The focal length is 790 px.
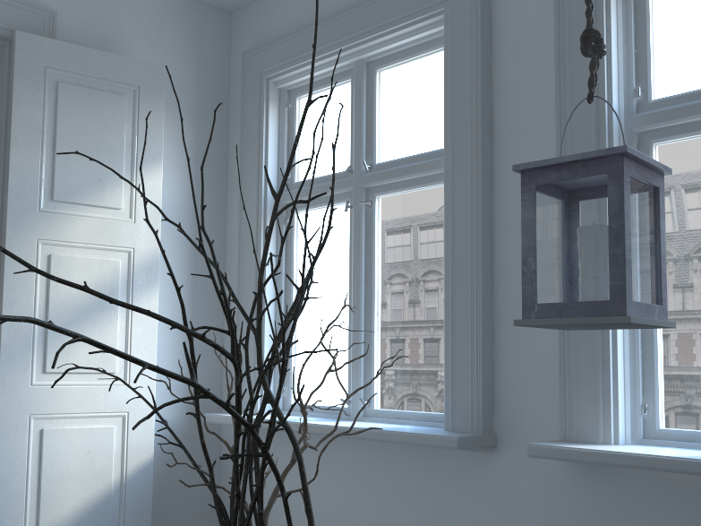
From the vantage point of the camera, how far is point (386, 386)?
3.30m

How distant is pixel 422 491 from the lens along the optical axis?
9.91 ft

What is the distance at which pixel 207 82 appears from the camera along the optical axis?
4.05 m

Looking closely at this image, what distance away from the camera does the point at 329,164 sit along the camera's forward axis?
368 centimetres

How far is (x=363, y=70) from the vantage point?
3.52 metres

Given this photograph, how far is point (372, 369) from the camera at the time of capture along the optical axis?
3336mm

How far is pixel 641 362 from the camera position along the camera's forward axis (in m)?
2.53

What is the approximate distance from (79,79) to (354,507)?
2.17 metres

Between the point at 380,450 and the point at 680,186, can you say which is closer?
the point at 680,186

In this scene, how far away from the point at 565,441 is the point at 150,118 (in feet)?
7.44

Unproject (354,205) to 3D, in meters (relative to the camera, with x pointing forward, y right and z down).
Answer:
(3.46, 0.02, -0.25)

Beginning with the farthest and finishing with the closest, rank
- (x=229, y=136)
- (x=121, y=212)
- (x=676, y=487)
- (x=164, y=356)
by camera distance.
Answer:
(x=229, y=136) → (x=164, y=356) → (x=121, y=212) → (x=676, y=487)

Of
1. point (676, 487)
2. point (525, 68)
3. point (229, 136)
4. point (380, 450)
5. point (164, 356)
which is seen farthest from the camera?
point (229, 136)

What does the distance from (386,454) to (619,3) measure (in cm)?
185

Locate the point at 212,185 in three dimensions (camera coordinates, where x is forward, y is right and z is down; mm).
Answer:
(4015, -698, -389)

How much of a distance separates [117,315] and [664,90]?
231 cm

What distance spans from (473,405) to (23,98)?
2.19 m

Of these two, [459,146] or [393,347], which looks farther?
[393,347]

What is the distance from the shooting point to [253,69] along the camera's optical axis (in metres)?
3.91

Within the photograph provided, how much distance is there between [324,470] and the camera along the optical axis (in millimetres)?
3394

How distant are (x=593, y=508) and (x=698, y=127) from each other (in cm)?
124

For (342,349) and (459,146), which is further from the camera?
(342,349)

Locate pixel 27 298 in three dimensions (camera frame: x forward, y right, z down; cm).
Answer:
(319, -132, 15)
